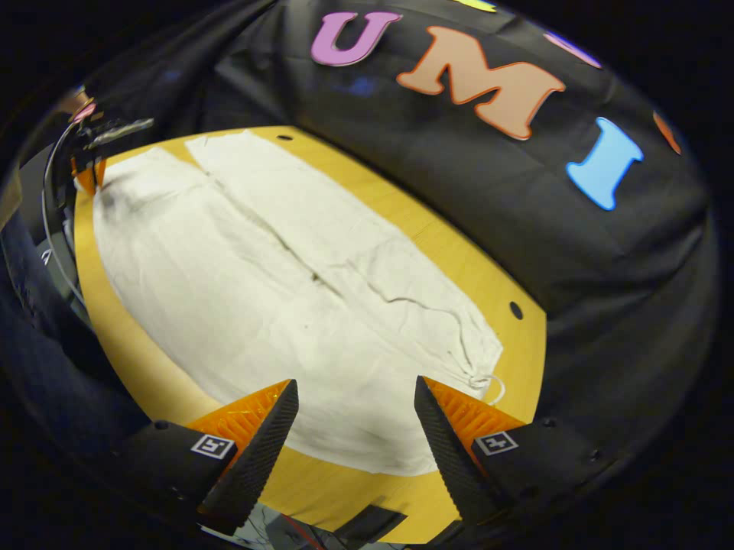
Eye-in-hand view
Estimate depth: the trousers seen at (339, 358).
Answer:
25.0 cm
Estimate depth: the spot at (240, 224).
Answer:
33.5 cm
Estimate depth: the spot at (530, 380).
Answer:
34.3 cm
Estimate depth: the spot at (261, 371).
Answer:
21.1 cm
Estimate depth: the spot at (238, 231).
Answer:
32.4 cm
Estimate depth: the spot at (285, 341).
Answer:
24.2 cm
